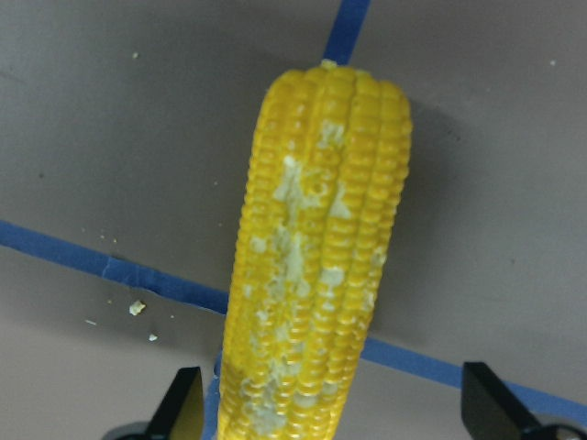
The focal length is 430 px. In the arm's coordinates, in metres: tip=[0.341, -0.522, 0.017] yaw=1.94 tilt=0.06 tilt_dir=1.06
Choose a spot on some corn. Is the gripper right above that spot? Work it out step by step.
Corn: pixel (328, 167)
Going straight down, the gripper lands at: (329, 374)
Gap right in the image ≈ -0.003 m
Gap up in the image ≈ 0.078 m
Image right, in the arm's axes = (cos(yaw), sin(yaw)) = (cos(1.94), sin(1.94)) = (-0.361, 0.933)
Image up, in the arm's axes = (-sin(yaw), cos(yaw)) = (-0.933, -0.361)
Move = gap right * image right + gap up * image up = -0.003 * (-0.361, 0.933) + 0.078 * (-0.933, -0.361) = (-0.072, -0.031) m
New position = tip + move = (0.341, -0.522) + (-0.072, -0.031) = (0.269, -0.553) m
Distance to move = sqrt((-0.072)^2 + (-0.031)^2) = 0.078 m
Lined up (within 0.02 m)? 0.078 >= 0.02, so no
